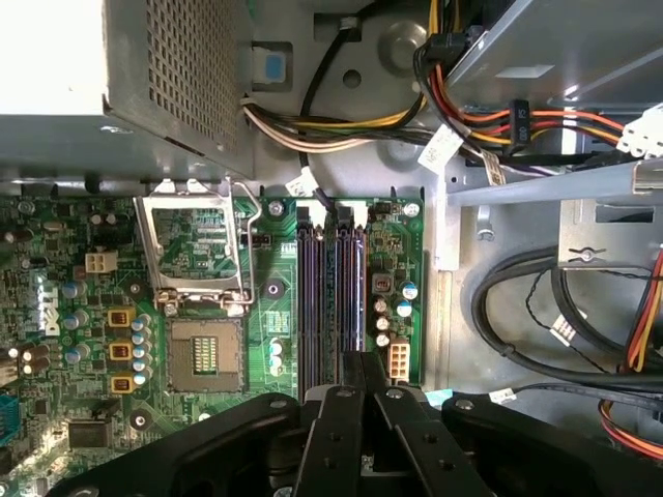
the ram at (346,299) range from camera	0.217 metres.
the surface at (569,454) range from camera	0.085 metres.
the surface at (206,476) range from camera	0.090 metres.
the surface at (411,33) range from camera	0.221 metres.
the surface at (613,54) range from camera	0.142 metres.
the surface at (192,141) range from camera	0.122 metres.
